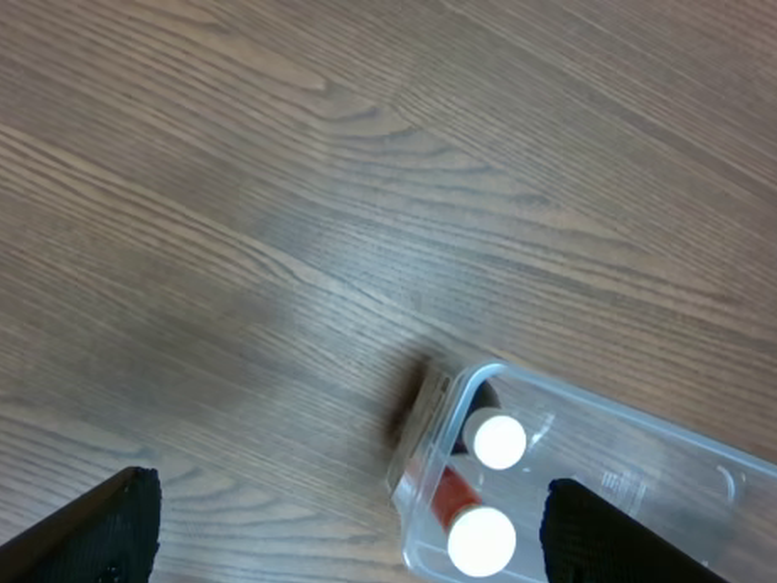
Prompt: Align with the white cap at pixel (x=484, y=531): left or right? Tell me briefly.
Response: In this image, the white cap at pixel (x=484, y=531) sits on the gripper's right.

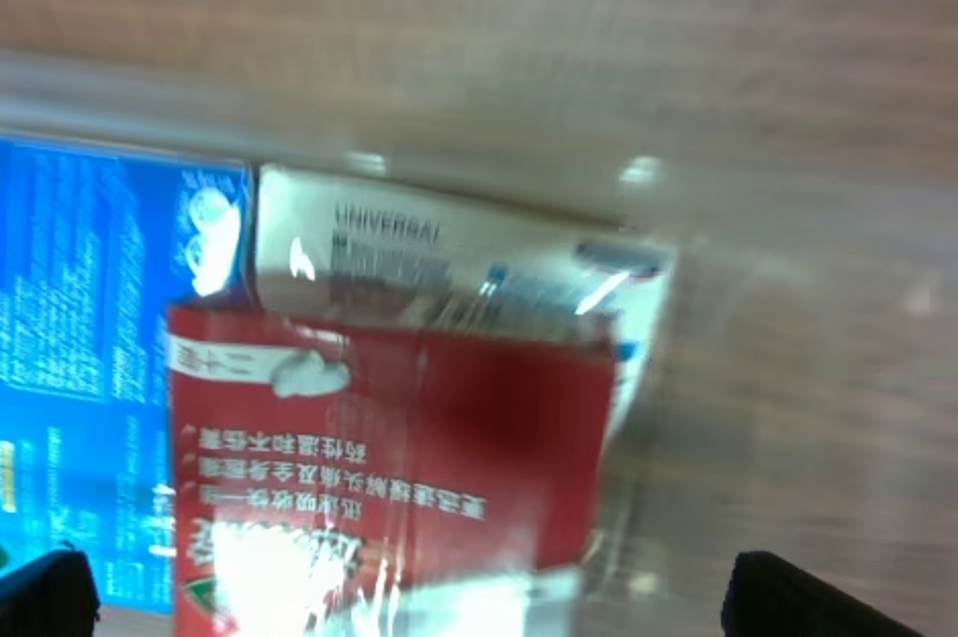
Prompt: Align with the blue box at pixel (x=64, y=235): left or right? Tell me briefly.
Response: In this image, the blue box at pixel (x=64, y=235) sits on the gripper's left.

